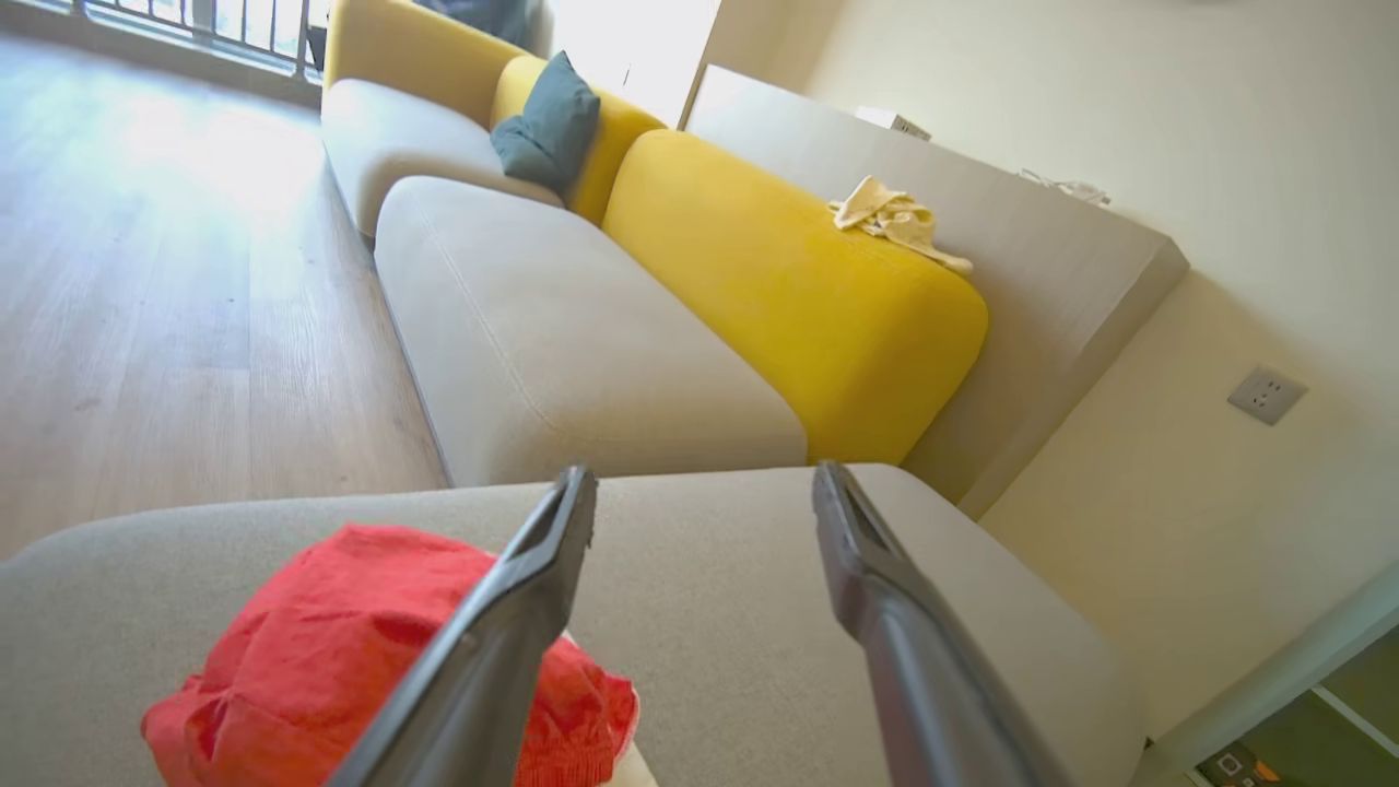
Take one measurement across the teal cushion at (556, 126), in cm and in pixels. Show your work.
Physical size: about 32.7 cm
Opposite edges: (516, 177), (588, 88)
Size in the image = sqrt((588 - 516)^2 + (177 - 88)^2) = 114 px
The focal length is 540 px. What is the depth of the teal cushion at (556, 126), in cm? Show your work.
Depth = focal length * physical size / size in the image = 540 * 32.7 / 114 = 154.9 cm
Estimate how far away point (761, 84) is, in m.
1.539
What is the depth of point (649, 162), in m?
1.456
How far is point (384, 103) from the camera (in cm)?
174.0
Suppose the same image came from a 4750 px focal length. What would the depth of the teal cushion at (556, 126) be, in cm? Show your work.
Depth = focal length * physical size / size in the image = 4750 * 32.7 / 114 = 1362.5 cm
